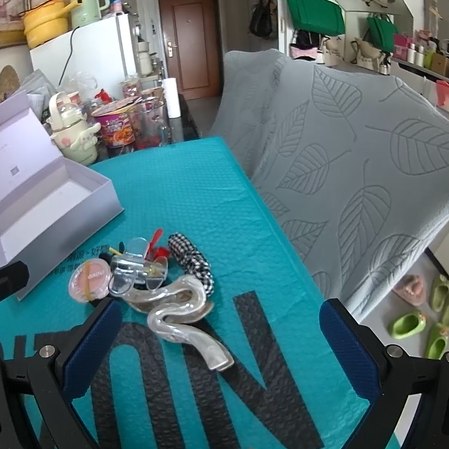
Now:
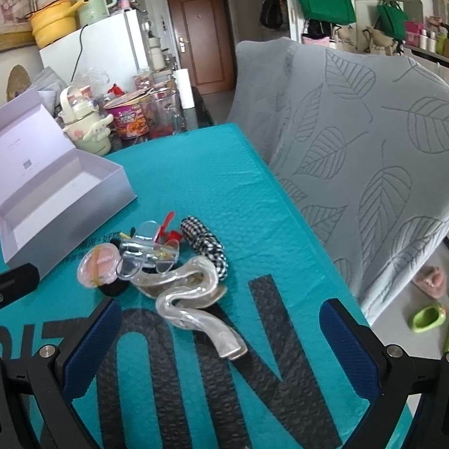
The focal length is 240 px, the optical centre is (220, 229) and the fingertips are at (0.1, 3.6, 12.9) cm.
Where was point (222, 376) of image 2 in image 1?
[211, 386]
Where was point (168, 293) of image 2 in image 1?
[159, 309]
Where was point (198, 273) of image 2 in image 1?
[186, 290]
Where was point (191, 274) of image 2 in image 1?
[180, 291]
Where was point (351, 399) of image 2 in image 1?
[331, 404]
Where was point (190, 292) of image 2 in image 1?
[179, 308]
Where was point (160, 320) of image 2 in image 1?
[150, 333]
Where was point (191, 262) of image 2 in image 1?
[180, 281]
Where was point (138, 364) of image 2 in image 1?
[131, 375]
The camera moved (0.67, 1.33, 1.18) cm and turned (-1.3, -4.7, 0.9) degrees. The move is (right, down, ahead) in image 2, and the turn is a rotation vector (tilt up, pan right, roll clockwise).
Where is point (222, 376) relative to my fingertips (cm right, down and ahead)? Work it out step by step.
Same point in image 1: (211, 386)
Lens distortion: too large to triangulate
Depth by eye ≈ 16.5 cm
Right of the camera ≈ 0.2 cm
Down from the camera ≈ 11.7 cm
From the fingertips = (right, down, depth) − fingertips = (0.2, 11.7, 16.5) − (0.1, 3.6, 12.9) = (0.1, 8.1, 3.6) cm
Would the fingertips close on that exact spot? no
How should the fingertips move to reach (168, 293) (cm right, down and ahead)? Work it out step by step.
Same point in image 1: (159, 309)
Lens distortion: too large to triangulate
Depth by eye ≈ 18.8 cm
Right of the camera ≈ -4.2 cm
Down from the camera ≈ 5.3 cm
From the fingertips = (right, down, depth) − fingertips = (-4.2, 5.3, 18.8) − (0.1, 3.6, 12.9) = (-4.3, 1.7, 5.9) cm
Would the fingertips close on that exact spot? no
